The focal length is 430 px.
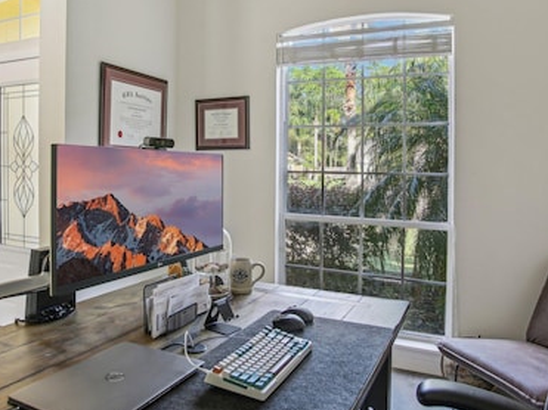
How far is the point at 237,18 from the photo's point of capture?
9.87 feet

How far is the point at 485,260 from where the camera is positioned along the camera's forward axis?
2618mm

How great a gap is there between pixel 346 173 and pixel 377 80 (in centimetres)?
63

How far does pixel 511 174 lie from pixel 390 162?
2.12 ft

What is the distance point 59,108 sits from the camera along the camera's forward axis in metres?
2.23

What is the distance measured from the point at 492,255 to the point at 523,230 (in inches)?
8.3

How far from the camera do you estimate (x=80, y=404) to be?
3.04 ft

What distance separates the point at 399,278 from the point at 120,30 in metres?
2.38

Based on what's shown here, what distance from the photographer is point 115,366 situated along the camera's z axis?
43.5 inches

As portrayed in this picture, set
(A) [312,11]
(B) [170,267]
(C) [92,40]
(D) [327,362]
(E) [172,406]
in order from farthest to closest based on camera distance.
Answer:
(A) [312,11] → (C) [92,40] → (B) [170,267] → (D) [327,362] → (E) [172,406]

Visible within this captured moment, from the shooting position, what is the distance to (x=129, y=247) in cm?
133

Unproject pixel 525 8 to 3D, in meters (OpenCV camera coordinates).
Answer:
(1.35, -1.08, 2.42)

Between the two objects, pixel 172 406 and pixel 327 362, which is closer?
pixel 172 406

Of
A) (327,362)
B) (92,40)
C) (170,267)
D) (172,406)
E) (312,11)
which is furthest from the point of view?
(312,11)

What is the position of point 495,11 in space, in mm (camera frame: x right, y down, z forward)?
(1227, -1093, 2469)

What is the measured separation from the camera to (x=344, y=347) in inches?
53.9

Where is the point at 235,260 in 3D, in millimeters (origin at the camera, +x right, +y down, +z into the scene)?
(-181, 245, 1971)

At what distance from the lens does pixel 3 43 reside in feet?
9.51

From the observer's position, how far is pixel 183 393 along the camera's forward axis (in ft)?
3.41

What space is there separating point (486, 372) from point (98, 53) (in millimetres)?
2601

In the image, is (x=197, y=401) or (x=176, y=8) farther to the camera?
(x=176, y=8)

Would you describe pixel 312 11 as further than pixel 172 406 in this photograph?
Yes

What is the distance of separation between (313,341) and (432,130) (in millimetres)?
1792
